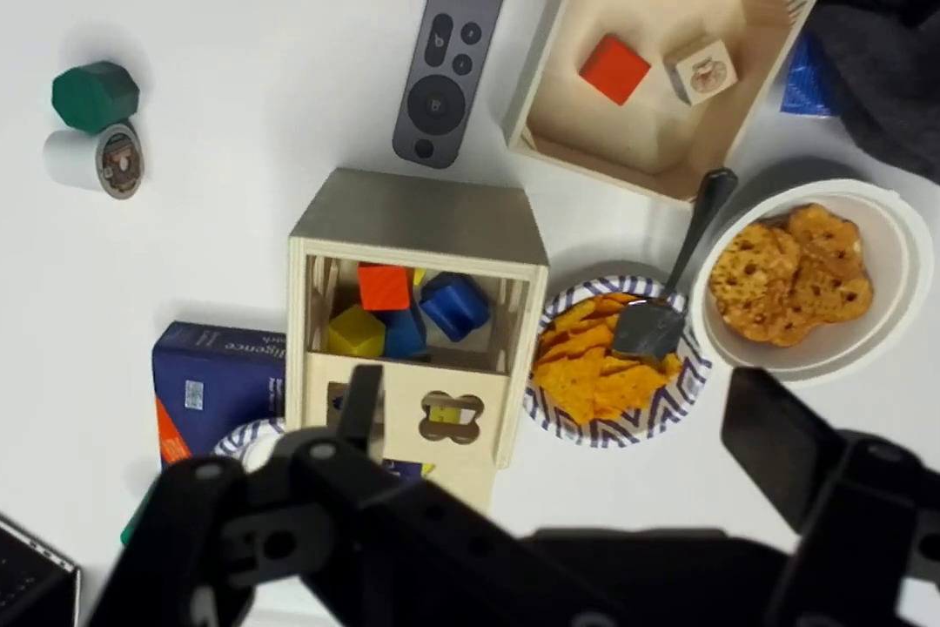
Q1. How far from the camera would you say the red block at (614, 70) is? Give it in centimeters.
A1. I'd say 39.1cm.

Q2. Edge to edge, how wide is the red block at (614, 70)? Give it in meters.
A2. Somewhere near 0.035m.

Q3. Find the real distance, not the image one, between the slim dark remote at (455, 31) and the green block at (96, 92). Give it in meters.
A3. It's about 0.228m.

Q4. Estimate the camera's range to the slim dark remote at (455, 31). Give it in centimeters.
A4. The slim dark remote at (455, 31) sits about 40.8cm away.

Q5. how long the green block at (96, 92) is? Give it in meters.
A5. It's about 0.053m long.

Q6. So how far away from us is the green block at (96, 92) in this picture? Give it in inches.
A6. Around 15.6in.

